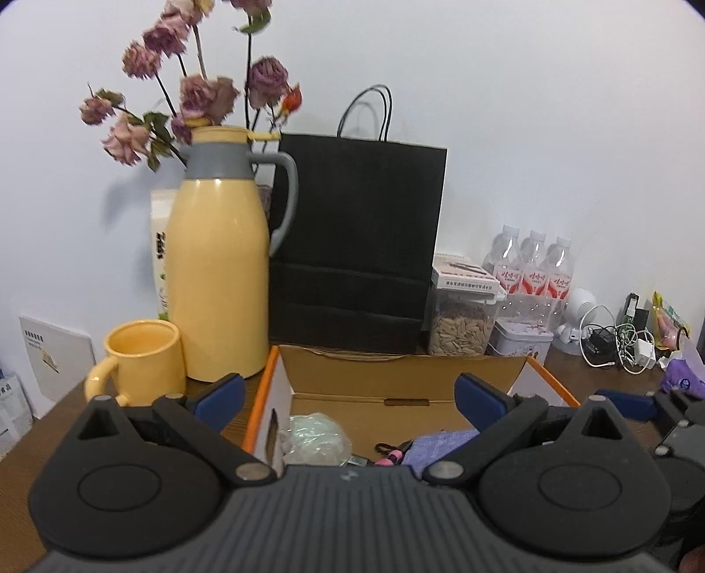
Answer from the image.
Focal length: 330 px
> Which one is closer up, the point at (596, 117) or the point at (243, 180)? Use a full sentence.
Comparing how far the point at (596, 117) and the point at (243, 180) are from the camera, the nearer is the point at (243, 180).
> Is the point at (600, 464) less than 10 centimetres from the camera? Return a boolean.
true
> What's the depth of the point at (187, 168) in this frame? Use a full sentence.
Looking through the camera, the point at (187, 168) is about 33.9 centimetres away.
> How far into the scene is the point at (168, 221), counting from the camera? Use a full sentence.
From where the picture was taken, the point at (168, 221) is about 34.7 centimetres away.
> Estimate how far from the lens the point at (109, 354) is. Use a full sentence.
Judging by eye, the point at (109, 354) is 28.1 centimetres from the camera.
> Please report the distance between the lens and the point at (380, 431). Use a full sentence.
In camera coordinates, the point at (380, 431) has a depth of 34.2 centimetres.
